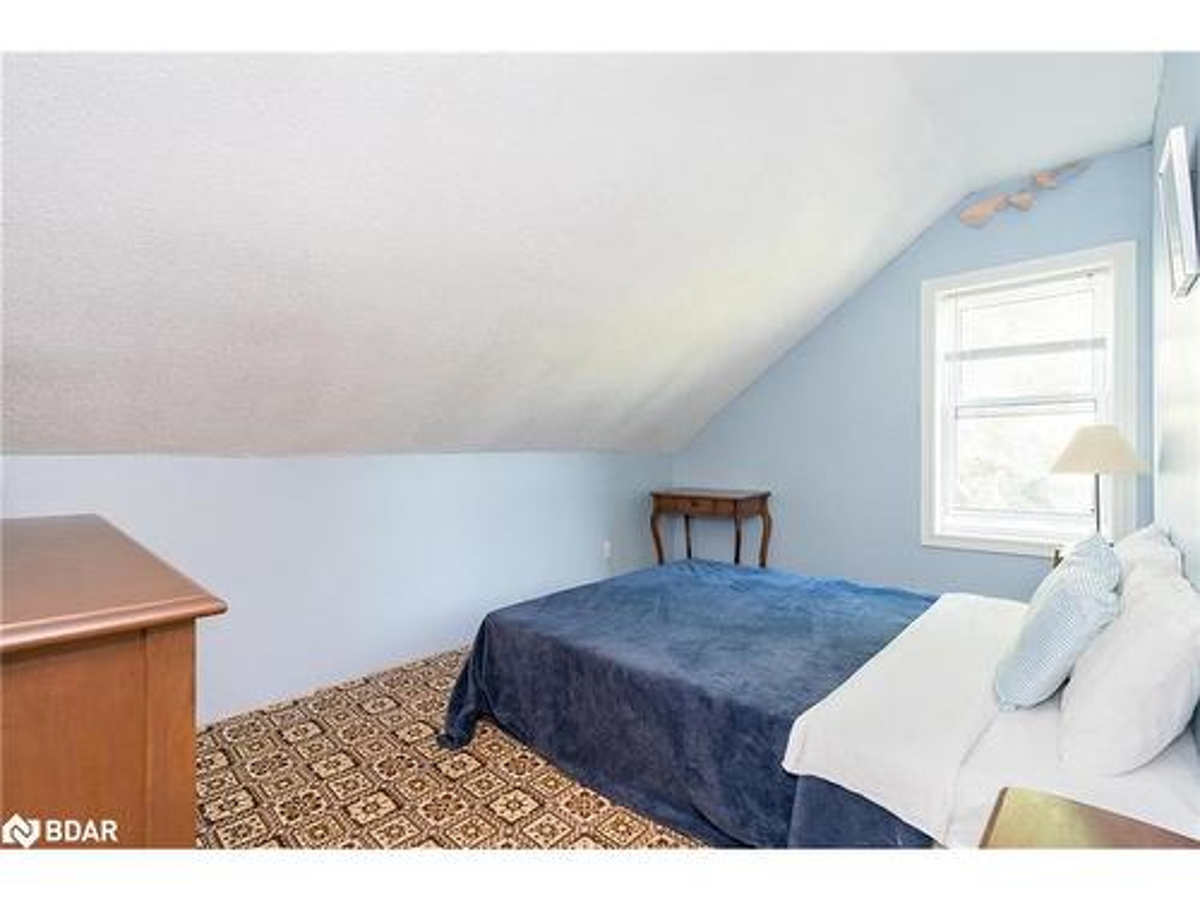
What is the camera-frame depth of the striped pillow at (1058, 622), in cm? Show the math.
Opposite edges: (1114, 550), (999, 705)
True size parallel to the image plane ~ 43.6 cm
Size in the image = sqrt((1114 - 999)**2 + (705 - 550)**2) = 193 px
Focal length ~ 600 px
Distance from the camera = focal length * true size / size in the image = 600 * 43.6 / 193 = 135.5 cm
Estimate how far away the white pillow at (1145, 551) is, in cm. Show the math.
Opposite edges: (1114, 551), (1180, 551)
True size parallel to the image plane ~ 18.2 cm
Size in the image = 1180 - 1114 = 66 px
Distance from the camera = focal length * true size / size in the image = 600 * 18.2 / 66 = 165.5 cm
